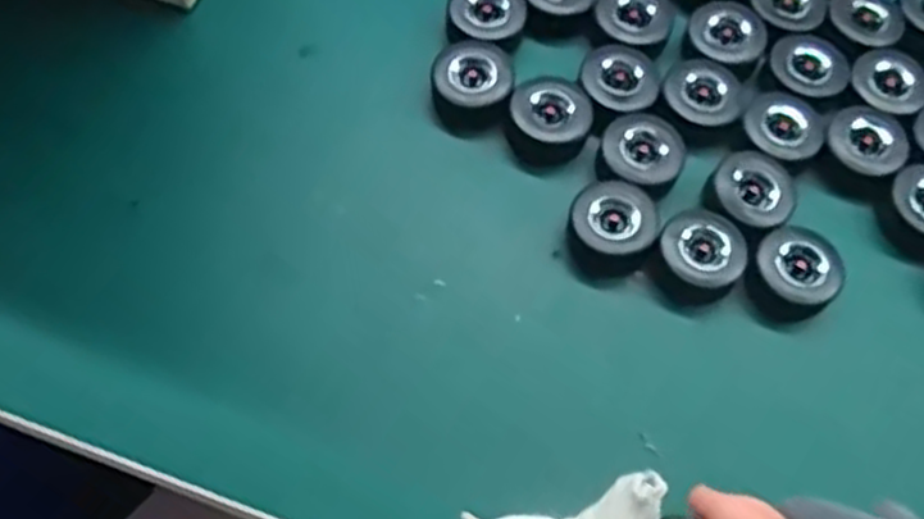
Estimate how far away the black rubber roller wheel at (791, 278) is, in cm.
40.8
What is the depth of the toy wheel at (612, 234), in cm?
41.0
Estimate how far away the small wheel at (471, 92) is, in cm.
44.0
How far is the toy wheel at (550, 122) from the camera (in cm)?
43.4
